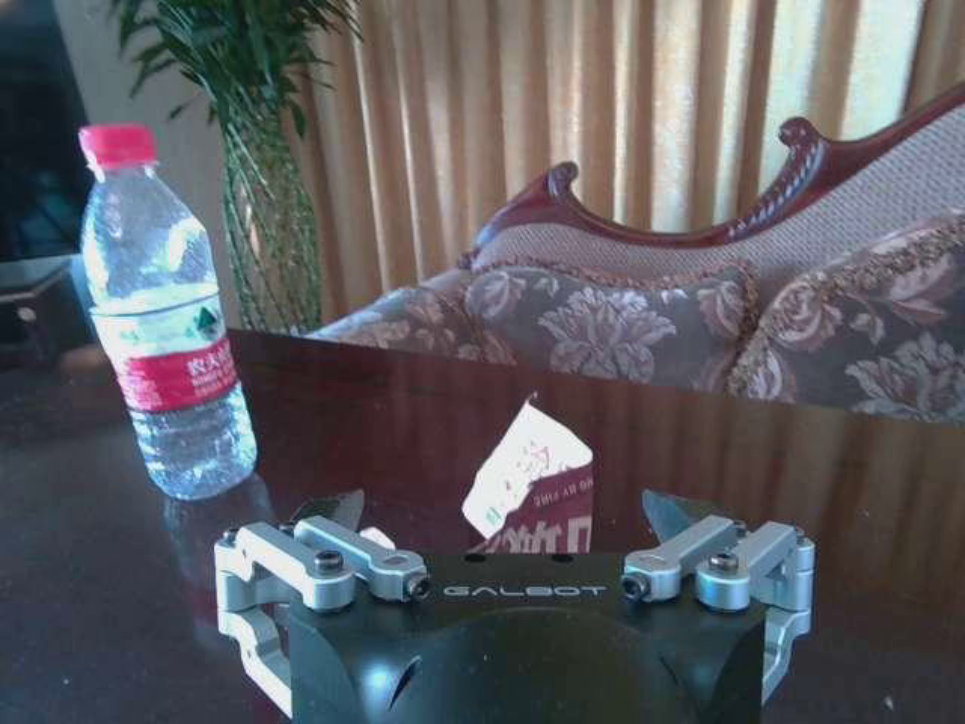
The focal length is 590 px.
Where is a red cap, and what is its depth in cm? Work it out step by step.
Location: (125, 144)
Edges: (116, 126), (118, 166)
Size in pixels = √((118 − 116)² + (166 − 126)²) = 40 px
Physical size ≈ 1.9 cm
Depth = focal length × physical size / size in pixels = 590 × 1.9 / 40 = 28.0 cm
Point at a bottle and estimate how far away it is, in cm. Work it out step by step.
Location: (159, 320)
Edges: (114, 125), (200, 497)
Size in pixels = √((200 − 114)² + (497 − 125)²) = 382 px
Physical size ≈ 20.6 cm
Depth = focal length × physical size / size in pixels = 590 × 20.6 / 382 = 31.8 cm
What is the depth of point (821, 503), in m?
0.30
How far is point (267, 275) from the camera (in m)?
2.08
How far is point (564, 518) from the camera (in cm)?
24.3
